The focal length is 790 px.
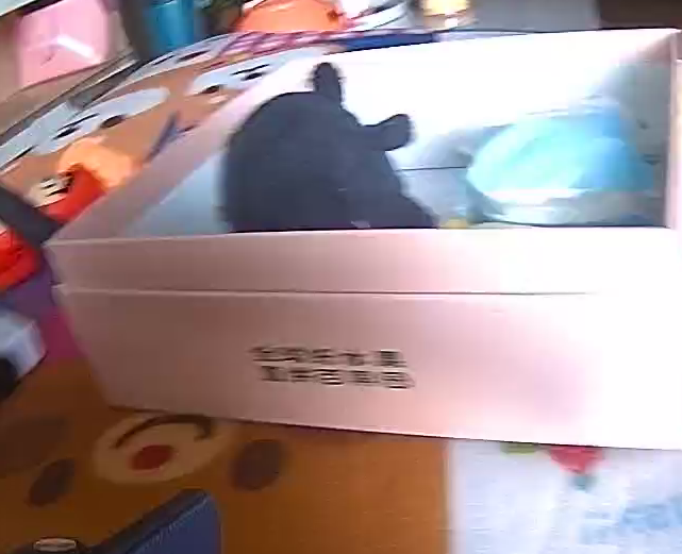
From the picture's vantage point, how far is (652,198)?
25.4cm

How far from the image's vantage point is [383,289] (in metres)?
0.21

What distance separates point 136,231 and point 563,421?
16.5 centimetres

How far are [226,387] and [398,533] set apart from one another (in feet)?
0.26

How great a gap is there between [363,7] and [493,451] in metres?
1.08

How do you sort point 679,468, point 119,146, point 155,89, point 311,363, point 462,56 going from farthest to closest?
point 155,89
point 119,146
point 462,56
point 311,363
point 679,468

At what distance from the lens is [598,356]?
19.1 cm

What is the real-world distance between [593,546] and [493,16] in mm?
1158

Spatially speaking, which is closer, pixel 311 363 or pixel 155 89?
pixel 311 363

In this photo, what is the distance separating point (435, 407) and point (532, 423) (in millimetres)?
28

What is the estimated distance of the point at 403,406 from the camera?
225 millimetres

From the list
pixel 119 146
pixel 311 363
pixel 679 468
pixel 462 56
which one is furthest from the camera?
pixel 119 146

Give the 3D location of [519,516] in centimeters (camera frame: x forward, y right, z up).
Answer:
(19.7, 4.6, -6.3)

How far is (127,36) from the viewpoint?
8.591 feet

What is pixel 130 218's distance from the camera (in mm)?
284

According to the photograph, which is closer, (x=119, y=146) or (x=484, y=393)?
(x=484, y=393)

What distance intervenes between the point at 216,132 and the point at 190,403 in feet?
0.41

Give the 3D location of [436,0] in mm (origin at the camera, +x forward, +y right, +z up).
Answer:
(1286, 152, 471)

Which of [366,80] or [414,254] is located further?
[366,80]

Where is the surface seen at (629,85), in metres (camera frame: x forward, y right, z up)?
(0.327, 0.125, 0.086)

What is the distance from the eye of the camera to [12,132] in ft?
6.87

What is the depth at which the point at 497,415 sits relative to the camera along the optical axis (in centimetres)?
21.3

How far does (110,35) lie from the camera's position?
247.3 cm
